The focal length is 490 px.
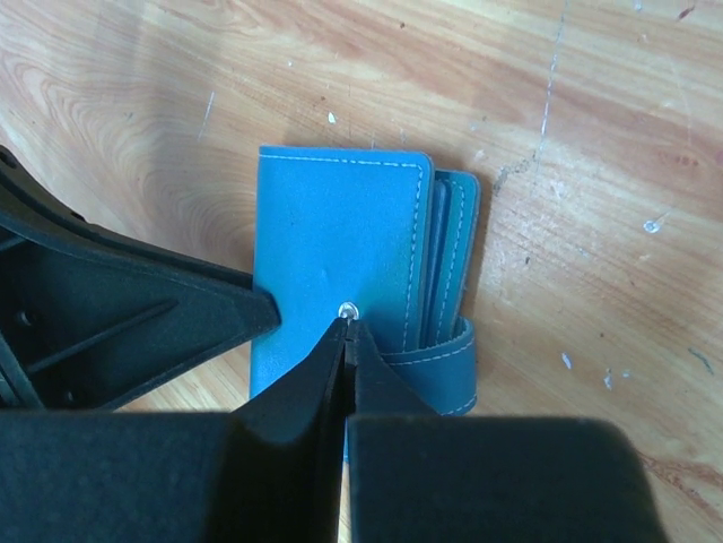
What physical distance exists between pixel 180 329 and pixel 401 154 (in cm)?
9.9

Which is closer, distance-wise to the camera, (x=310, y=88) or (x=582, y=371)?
(x=582, y=371)

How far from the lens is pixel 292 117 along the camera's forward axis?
0.178 metres

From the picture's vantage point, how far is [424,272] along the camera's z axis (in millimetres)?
138

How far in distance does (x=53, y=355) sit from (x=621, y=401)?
16.8 centimetres

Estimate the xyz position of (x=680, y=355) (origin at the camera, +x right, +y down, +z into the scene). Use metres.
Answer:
(0.075, 0.020, 0.112)

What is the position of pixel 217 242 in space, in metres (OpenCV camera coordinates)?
(-0.063, -0.013, 0.215)

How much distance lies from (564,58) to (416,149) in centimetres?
4.7

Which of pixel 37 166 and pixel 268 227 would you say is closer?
pixel 268 227

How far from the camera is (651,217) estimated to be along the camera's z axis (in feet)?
0.368

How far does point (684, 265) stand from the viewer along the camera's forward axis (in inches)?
4.30

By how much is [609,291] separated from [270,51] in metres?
0.142

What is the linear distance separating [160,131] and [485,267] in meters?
0.172

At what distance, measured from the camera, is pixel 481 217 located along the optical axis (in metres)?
0.138

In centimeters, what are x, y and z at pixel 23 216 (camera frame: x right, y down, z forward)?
(-10.7, -1.7, 15.4)

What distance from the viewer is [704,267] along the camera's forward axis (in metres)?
0.107

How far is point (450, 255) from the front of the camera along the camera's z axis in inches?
5.43

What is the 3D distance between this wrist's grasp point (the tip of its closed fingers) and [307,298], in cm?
2.5

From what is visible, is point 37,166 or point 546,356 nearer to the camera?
point 546,356

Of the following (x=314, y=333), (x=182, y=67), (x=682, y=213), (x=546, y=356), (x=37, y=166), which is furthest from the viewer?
(x=37, y=166)

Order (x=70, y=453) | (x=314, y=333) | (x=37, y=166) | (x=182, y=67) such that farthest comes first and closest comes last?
(x=37, y=166), (x=182, y=67), (x=314, y=333), (x=70, y=453)

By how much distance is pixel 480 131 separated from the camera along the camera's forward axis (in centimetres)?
13.5

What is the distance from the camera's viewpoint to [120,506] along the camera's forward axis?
3.0cm

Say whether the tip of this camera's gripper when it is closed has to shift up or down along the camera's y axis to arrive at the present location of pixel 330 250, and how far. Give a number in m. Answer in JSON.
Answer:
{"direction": "up", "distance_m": 0.025}

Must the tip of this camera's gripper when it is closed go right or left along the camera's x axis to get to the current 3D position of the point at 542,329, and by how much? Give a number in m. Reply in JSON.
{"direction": "right", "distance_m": 0.053}

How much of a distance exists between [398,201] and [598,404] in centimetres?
7.6

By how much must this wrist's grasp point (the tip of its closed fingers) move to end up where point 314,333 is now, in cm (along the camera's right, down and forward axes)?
(-1.3, 0.3, 1.9)
